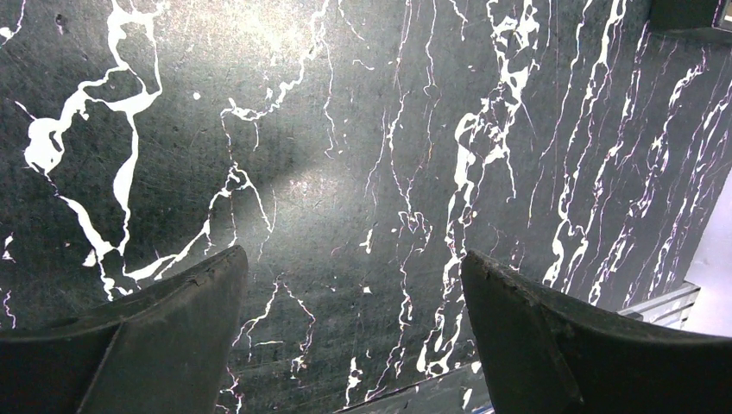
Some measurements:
Point x=657, y=317 appears at a camera distance of 0.563 meters.
Point x=615, y=216 sits 0.391 meters from the camera.
Measured from the camera, the farther of point x=159, y=101 and point x=553, y=47 is point x=553, y=47.
